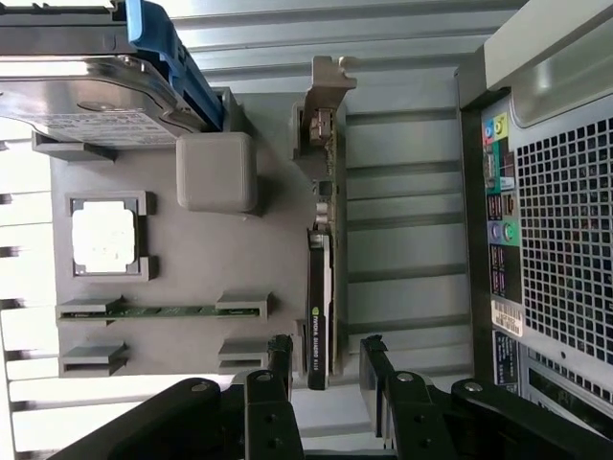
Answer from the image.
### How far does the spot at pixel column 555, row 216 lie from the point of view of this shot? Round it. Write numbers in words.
twenty centimetres

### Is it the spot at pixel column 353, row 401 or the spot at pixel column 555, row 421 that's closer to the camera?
the spot at pixel column 555, row 421

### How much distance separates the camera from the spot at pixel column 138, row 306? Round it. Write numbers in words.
twenty-eight centimetres

